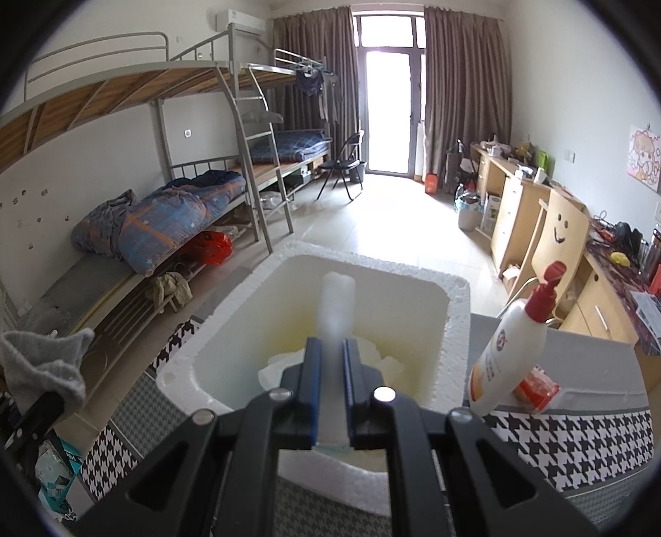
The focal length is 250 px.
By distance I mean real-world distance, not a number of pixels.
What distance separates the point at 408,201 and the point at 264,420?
2.932 metres

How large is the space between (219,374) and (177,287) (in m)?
1.552

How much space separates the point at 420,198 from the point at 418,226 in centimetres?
80.7

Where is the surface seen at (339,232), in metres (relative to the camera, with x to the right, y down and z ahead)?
(0.069, -0.416, 2.137)

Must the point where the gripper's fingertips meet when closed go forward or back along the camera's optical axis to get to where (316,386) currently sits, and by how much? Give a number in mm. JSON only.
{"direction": "back", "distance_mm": 44}

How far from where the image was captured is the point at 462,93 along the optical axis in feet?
7.429

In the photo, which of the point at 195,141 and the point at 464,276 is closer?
the point at 464,276

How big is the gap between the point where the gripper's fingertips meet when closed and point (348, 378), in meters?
0.039

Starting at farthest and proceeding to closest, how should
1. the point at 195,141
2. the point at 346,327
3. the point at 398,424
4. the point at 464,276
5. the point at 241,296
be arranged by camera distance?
the point at 195,141
the point at 464,276
the point at 241,296
the point at 346,327
the point at 398,424

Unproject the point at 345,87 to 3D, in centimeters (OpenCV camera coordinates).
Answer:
(19.1, -259.9, 266.5)

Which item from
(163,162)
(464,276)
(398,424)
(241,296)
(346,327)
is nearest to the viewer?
(398,424)

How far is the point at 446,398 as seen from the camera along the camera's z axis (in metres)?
0.114

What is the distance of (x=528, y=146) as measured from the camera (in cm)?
169.0

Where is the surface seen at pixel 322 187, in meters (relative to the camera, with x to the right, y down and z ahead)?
(-0.117, -1.177, 3.033)

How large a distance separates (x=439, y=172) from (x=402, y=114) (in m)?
0.982

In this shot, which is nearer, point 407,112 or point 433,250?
point 433,250

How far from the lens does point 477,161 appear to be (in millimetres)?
2338

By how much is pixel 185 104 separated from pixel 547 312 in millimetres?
2996

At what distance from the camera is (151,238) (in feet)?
3.096

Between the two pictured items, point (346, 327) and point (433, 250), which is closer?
point (346, 327)

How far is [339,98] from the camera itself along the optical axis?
9.064ft

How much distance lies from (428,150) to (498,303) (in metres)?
2.383

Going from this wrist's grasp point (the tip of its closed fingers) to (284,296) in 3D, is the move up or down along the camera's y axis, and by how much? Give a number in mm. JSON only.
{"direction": "up", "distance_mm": 23}

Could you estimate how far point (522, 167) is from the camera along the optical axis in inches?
47.79

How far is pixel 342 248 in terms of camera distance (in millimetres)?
1937

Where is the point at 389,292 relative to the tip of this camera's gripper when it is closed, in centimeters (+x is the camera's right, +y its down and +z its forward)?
(4.7, -2.8, 7.7)

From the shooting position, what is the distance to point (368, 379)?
91mm
